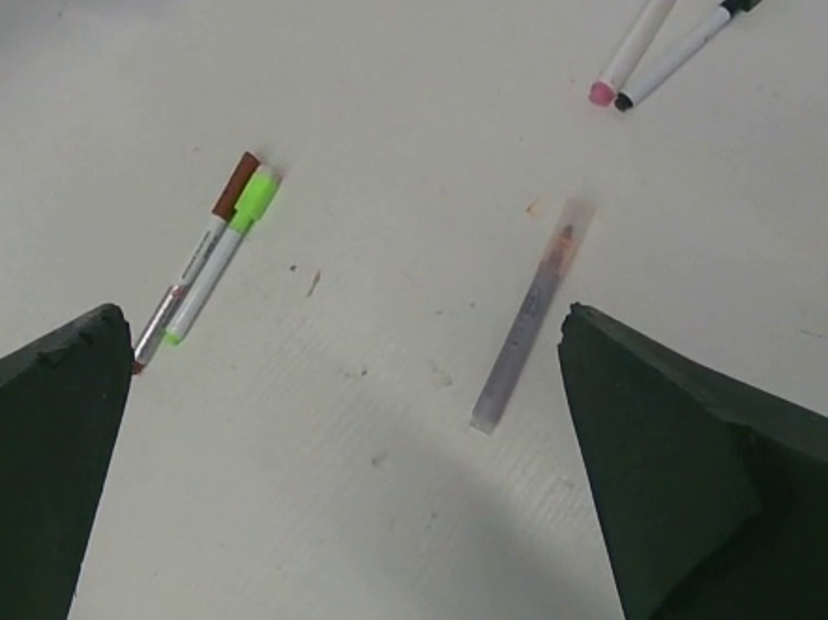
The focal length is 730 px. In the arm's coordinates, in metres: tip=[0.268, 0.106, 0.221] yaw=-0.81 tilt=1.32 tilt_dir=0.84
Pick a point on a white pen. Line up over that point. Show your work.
White pen: pixel (660, 0)
Where the gripper would land: (498, 454)
Gap right in the image ≈ 0.104 m
Gap up in the image ≈ 0.219 m
Image right, in the arm's axes = (cos(yaw), sin(yaw)) = (cos(-0.81), sin(-0.81)) = (0.689, -0.724)
Image up, in the arm's axes = (-sin(yaw), cos(yaw)) = (0.724, 0.689)
Move = gap right × image right + gap up × image up = 0.104 × (0.689, -0.724) + 0.219 × (0.724, 0.689) = (0.230, 0.076) m
New position = tip + move = (0.268, 0.106) + (0.230, 0.076) = (0.498, 0.182) m
Distance to move = √(0.230² + 0.076²) = 0.242 m
Lined up already (within 0.02 m)? 0.242 ≥ 0.02, so no
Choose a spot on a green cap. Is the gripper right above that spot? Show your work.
Green cap: pixel (257, 197)
Where the gripper would land: (498, 454)
Gap right in the image ≈ -0.121 m
Gap up in the image ≈ 0.143 m
Image right, in the arm's axes = (cos(yaw), sin(yaw)) = (cos(-0.81), sin(-0.81)) = (0.689, -0.724)
Image up, in the arm's axes = (-sin(yaw), cos(yaw)) = (0.724, 0.689)
Move = gap right × image right + gap up × image up = -0.121 × (0.689, -0.724) + 0.143 × (0.724, 0.689) = (0.020, 0.186) m
New position = tip + move = (0.268, 0.106) + (0.020, 0.186) = (0.288, 0.292) m
Distance to move = √(0.020² + 0.186²) = 0.187 m
Lined up (within 0.02 m)? 0.187 ≥ 0.02, so no
